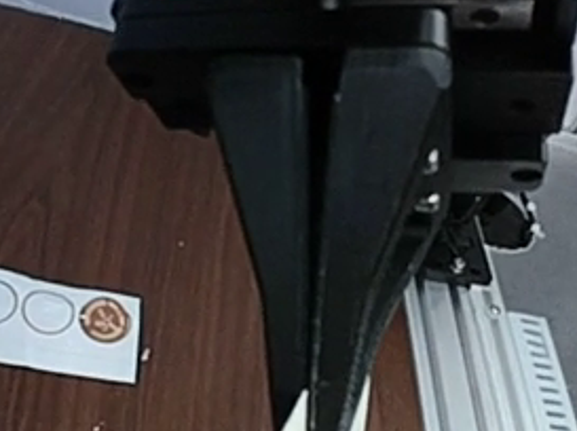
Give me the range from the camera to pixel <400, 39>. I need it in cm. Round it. 13 cm
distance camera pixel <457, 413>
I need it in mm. 462 mm
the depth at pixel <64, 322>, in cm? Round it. 42 cm
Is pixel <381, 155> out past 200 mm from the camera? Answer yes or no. No
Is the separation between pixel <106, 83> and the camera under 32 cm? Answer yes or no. No
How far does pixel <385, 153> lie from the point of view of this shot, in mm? 130 mm
